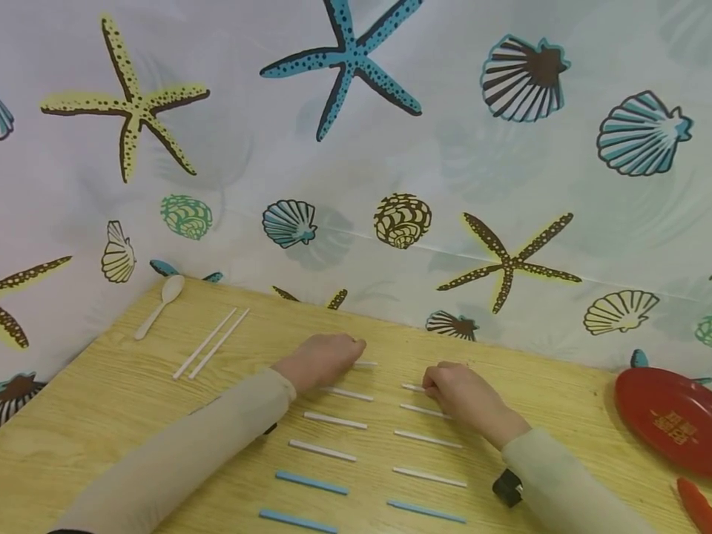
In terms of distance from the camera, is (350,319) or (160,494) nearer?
(160,494)

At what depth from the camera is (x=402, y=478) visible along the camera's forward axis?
48.6 cm

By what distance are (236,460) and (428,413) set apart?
26.4 cm

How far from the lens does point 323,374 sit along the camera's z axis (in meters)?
0.493

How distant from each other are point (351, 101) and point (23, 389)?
22.87 inches

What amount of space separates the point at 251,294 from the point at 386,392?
0.310 m

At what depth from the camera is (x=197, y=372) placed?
0.569m

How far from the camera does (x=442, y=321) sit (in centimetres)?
69.3

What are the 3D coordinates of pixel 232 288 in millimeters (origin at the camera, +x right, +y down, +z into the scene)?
(-229, 45, 725)

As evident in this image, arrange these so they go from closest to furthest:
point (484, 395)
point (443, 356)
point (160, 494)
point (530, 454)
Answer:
point (160, 494)
point (530, 454)
point (484, 395)
point (443, 356)

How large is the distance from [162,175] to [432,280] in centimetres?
45.4

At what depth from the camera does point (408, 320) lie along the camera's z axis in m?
0.700

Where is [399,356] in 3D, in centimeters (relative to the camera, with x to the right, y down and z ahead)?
(7.1, 16.2, 64.7)

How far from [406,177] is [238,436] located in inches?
15.63

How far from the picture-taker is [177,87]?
49.8 centimetres

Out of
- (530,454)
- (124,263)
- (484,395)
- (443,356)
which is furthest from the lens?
(443,356)

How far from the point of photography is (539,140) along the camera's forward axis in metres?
0.477

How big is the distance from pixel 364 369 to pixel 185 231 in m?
0.393

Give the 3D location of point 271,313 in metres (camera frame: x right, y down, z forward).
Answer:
(-0.149, 0.091, 0.690)

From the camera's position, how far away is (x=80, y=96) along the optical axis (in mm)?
472

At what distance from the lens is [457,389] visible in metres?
0.500

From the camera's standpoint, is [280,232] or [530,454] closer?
[530,454]
